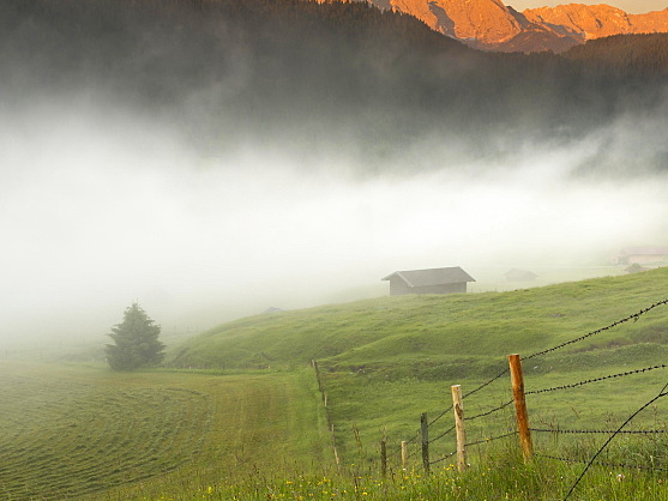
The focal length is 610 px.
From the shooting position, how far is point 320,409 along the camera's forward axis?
1924 inches

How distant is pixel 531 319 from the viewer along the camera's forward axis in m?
70.4

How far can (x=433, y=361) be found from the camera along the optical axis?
2367 inches

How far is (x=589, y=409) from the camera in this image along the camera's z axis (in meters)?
31.7

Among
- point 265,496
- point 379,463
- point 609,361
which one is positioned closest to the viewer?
point 265,496

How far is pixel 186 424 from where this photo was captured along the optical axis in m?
50.7

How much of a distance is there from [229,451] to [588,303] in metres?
53.4

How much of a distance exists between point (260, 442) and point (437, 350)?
93.5 feet

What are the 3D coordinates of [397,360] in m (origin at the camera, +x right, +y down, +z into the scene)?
(6.83, 11.75, 63.68)

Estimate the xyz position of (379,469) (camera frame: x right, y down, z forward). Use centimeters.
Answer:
(140, 663, 1809)

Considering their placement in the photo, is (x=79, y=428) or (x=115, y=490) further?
(x=79, y=428)

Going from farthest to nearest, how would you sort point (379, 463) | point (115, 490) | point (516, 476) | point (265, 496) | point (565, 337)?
1. point (565, 337)
2. point (115, 490)
3. point (379, 463)
4. point (265, 496)
5. point (516, 476)

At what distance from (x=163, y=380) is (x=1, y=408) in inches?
691

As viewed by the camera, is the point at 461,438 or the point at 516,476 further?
the point at 461,438

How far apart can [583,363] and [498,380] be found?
816cm

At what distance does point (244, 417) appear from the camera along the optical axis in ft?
166

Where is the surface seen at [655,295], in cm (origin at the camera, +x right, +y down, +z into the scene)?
(3889, 557, 7134)

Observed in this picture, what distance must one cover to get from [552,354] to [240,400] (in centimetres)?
2926

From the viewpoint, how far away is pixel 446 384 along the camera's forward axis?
52.0 m

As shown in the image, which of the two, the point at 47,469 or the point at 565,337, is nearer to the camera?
the point at 47,469

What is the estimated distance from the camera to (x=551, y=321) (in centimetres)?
6799

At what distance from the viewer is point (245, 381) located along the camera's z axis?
67.9m

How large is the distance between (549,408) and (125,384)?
57.4 m
